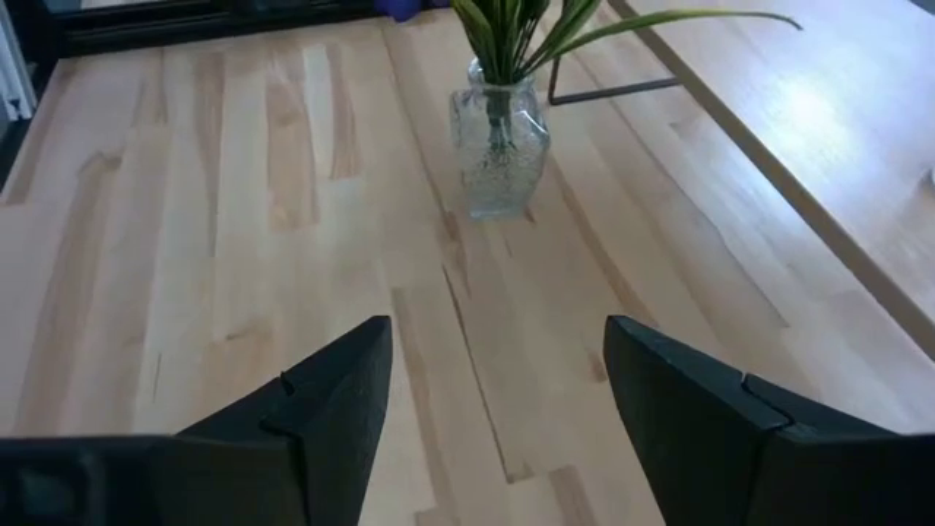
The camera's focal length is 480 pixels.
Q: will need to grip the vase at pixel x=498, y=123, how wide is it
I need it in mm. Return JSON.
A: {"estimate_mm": 65}
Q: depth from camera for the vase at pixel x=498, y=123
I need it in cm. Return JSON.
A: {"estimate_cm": 32.3}
